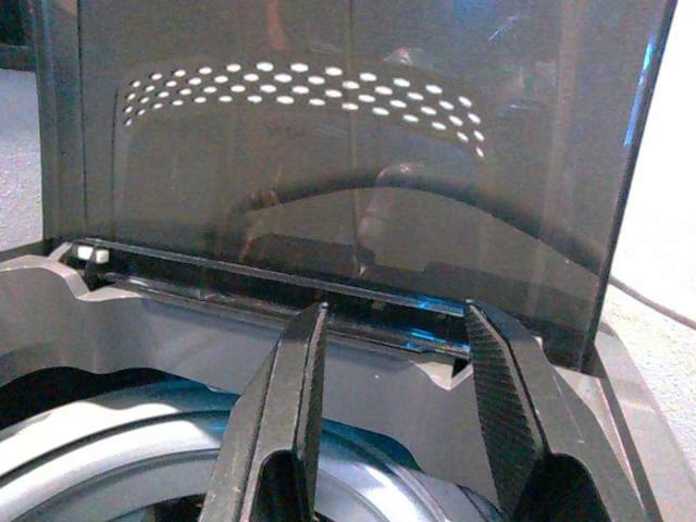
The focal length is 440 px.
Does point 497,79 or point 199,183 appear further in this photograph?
point 199,183

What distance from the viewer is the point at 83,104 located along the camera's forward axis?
33.1 cm

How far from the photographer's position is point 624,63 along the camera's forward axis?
0.217m

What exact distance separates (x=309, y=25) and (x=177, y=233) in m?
0.181

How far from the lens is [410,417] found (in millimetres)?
266

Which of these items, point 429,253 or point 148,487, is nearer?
point 429,253

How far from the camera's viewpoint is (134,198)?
341 mm

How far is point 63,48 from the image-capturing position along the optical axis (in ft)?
1.058

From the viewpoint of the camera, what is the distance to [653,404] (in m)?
0.199

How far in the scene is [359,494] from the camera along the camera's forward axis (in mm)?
336

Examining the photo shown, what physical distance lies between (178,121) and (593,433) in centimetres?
32.0

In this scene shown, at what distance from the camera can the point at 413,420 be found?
266 mm

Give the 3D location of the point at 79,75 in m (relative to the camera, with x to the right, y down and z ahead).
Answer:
(-0.204, -0.135, 0.326)

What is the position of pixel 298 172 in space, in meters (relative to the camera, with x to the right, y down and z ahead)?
(-0.035, -0.056, 0.293)

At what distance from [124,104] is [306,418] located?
32.7 cm

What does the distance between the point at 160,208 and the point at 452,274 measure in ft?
0.746

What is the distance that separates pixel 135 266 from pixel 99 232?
0.046m

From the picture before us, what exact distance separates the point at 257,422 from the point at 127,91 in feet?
1.061

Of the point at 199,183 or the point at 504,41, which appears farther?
the point at 199,183

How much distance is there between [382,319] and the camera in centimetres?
28.2

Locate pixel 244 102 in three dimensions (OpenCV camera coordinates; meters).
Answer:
(-0.072, -0.103, 0.294)
